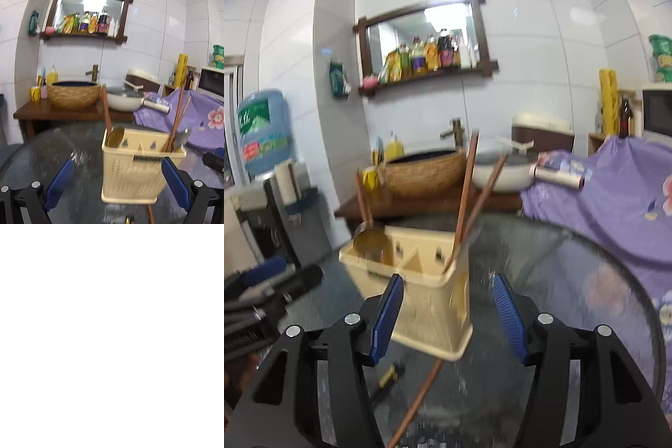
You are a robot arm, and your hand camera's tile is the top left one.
At what distance from the camera does the spot at pixel (147, 31) appear?
103.5 cm

I need to know which of the white pan at (126, 101) and the metal spoon at (182, 139) is farther from the camera.
the white pan

Compute the norm of the vector from the microwave at (220, 85) to the woven basin at (75, 95).
103.2 cm

